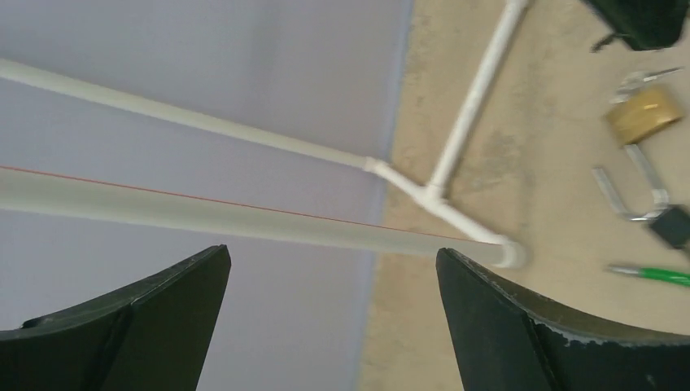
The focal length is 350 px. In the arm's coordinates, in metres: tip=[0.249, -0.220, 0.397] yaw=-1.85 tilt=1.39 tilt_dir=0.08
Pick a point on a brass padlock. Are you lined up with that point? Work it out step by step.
Brass padlock: at (638, 117)
Going straight down, the gripper lands: right of the image
Gap right in the image: about -0.007 m
Gap up in the image: about 0.177 m
Image right, in the arm's axes = (cos(yaw), sin(yaw)) = (cos(-1.85), sin(-1.85)) = (-0.276, -0.961)
Image up, in the arm's axes = (-sin(yaw), cos(yaw)) = (0.961, -0.276)
Move = gap right * image right + gap up * image up = -0.007 * (-0.276, -0.961) + 0.177 * (0.961, -0.276) = (0.172, -0.042) m
Target = tip + move = (0.249, -0.220) + (0.172, -0.042) = (0.421, -0.262) m
Length of the move = sqrt(0.172^2 + (-0.042)^2) = 0.177 m
Lined up (within 0.02 m)? 0.177 >= 0.02, so no
